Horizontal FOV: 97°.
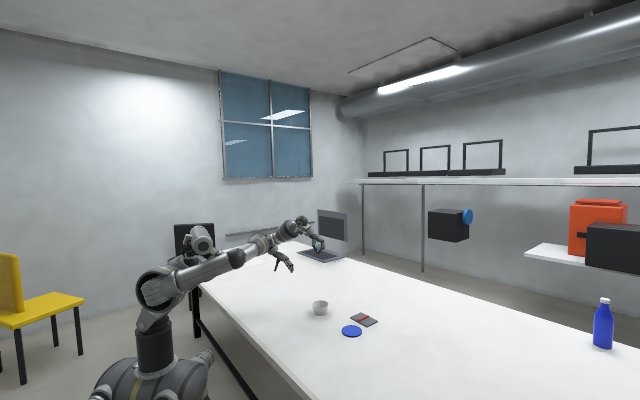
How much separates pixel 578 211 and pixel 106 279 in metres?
4.814

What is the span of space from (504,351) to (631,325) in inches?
107.75

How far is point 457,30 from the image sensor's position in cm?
297.5

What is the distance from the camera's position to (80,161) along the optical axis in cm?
309.8

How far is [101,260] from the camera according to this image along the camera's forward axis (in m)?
3.257

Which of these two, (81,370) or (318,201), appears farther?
(318,201)

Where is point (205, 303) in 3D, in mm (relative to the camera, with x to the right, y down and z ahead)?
(-1410, 1275, 3518)

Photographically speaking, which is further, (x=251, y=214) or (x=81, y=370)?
(x=251, y=214)

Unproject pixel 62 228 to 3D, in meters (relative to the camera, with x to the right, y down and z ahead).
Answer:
(-2.740, 0.303, 3.039)

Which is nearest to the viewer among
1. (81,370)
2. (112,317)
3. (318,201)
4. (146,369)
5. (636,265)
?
(146,369)

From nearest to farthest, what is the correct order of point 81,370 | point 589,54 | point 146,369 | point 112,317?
point 146,369 → point 81,370 → point 589,54 → point 112,317

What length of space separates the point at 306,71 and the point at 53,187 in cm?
326.7

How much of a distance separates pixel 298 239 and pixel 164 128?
258.8cm

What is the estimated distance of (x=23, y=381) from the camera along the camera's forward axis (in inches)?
85.87

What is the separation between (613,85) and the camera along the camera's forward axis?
2.925 meters

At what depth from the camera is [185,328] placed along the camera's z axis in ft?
9.664

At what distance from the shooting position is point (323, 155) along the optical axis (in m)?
5.124

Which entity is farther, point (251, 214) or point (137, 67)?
point (251, 214)

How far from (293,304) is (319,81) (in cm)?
369.6

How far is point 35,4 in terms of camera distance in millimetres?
2351

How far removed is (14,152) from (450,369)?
4.048 meters

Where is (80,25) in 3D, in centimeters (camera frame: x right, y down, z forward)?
(-225.3, -164.2, 268.7)

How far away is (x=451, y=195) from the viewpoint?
4.365 m
